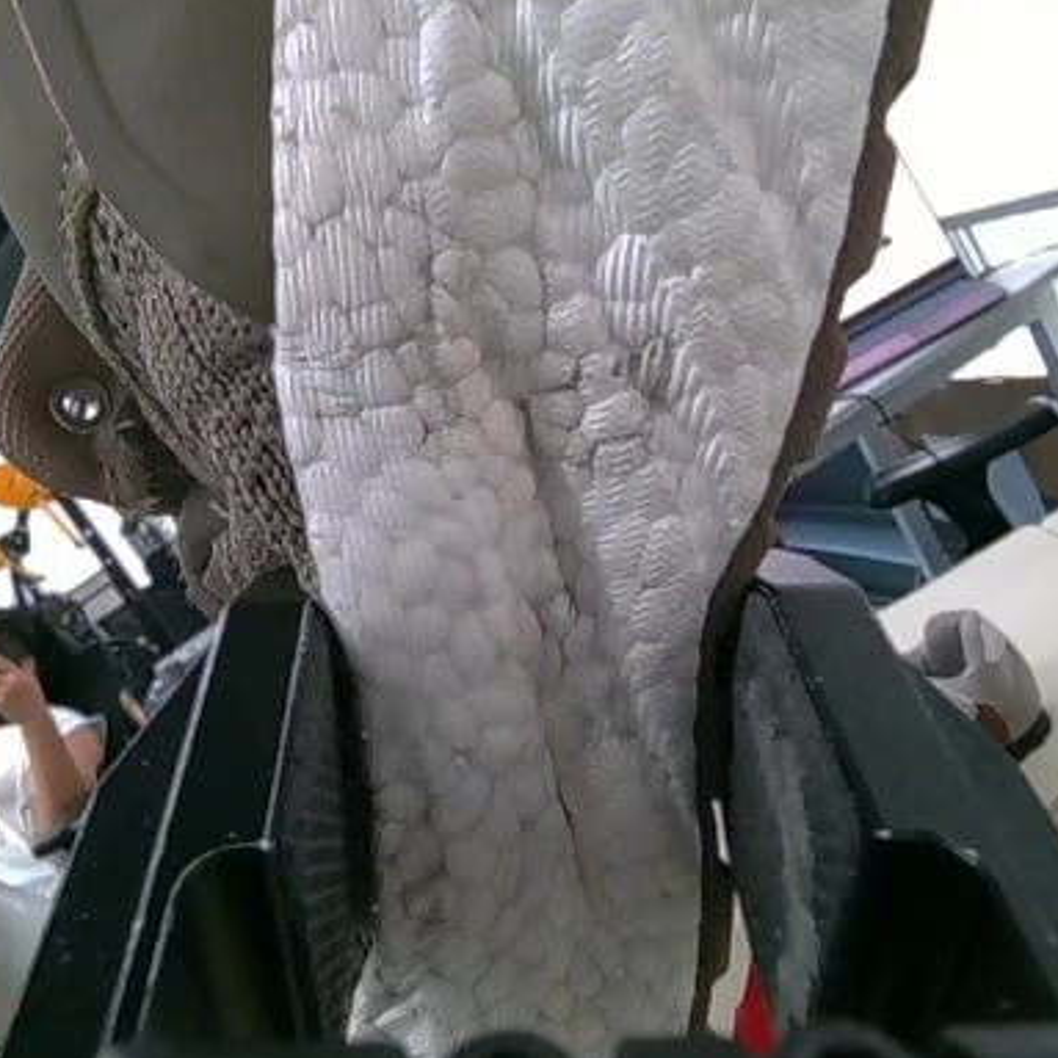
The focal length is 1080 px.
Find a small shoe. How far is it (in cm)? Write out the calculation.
Location: (968, 661)
Edge pixels: (930, 623), (1046, 733)
Span in the image = √((1046 − 930)² + (733 − 623)²) = 160 px
Physical span ≈ 7.2 cm
Depth = focal length × physical span / span in the image = 1080 × 7.2 / 160 = 48.6 cm
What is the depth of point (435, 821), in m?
0.09
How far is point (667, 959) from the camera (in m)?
0.10
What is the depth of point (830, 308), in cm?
8.0
